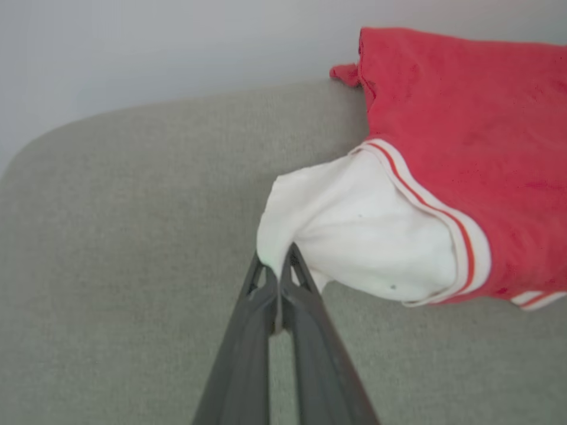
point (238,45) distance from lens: 13.5 inches
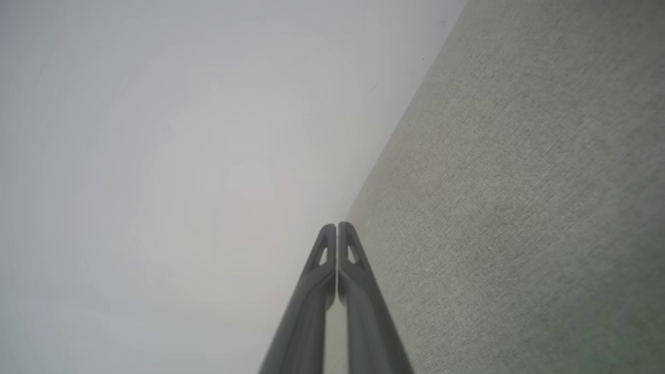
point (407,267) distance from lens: 9.4 inches
